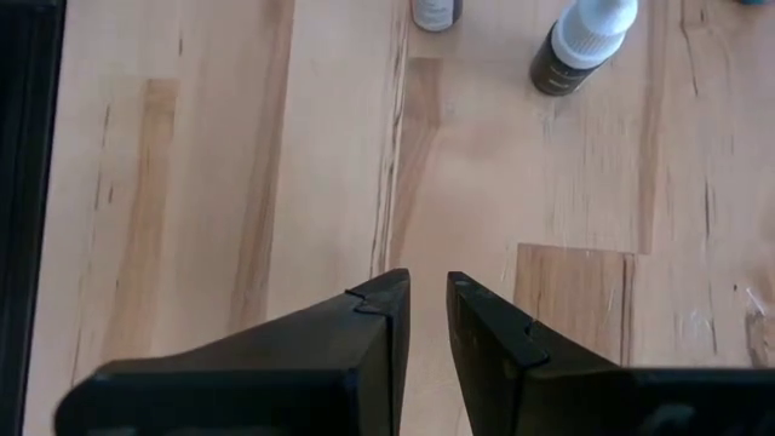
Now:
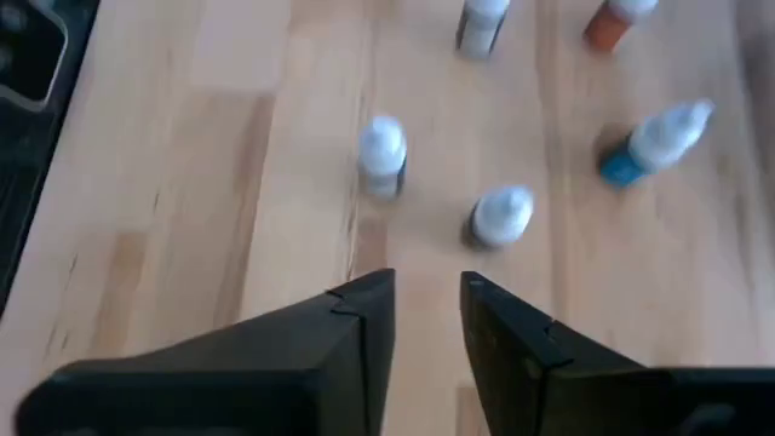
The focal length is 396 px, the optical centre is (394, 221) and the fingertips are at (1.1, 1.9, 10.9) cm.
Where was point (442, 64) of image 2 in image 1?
out of view
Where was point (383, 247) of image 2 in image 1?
[435, 90]
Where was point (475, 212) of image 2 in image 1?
[554, 30]
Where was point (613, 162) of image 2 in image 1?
out of view
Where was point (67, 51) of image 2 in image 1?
out of view
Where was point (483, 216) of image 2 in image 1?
[566, 31]
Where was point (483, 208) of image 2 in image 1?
[567, 20]
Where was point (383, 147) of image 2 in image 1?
out of view
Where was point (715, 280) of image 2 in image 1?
out of view
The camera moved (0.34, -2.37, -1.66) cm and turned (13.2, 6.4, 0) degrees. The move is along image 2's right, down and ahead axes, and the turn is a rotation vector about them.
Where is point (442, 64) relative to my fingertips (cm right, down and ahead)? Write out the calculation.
Same point in image 1: out of view, so can't triangulate
Depth: about 18.2 cm
Right of the camera = (x - centre x) * depth / focal length = (442 - 394) * 18.2 / 396 = 2.2 cm
Down from the camera = (y - centre y) * depth / focal length = (64 - 221) * 18.2 / 396 = -7.2 cm
From the fingertips = (right, down, depth) - fingertips = (2.2, -7.2, 18.2) - (1.1, 1.9, 10.9) = (1.1, -9.1, 7.3) cm
Between the fingers? no
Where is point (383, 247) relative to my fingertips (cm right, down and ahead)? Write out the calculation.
Same point in image 1: (435, 90)
Lens distortion: small
Corrected for the turn = (435, 90) rotated by (-13.2, -6.4, 0) degrees = (390, 186)
Disparity in y = 186 - 247 = -61 px
Pixels from centre = 186 - 221 = -35 px
Depth = (focal length * move down - pixels from centre * move ahead) / disparity = (396 * (-2.37) - (-35) * (-1.66)) / (-61) = (-938.52 - 58.1) / (-61) = -996.62 / (-61) = 16.3 cm
Right of the camera = (x - centre x) * depth / focal length = (383 - 394) * 16.3 / 396 = -0.5 cm
Down from the camera = (y - centre y) * depth / focal length = (247 - 221) * 16.3 / 396 = 1.1 cm
From the fingertips = (right, down, depth) - fingertips = (-0.5, 1.1, 16.3) - (1.1, 1.9, 10.9) = (-1.6, -0.8, 5.4) cm
Between the fingers? no
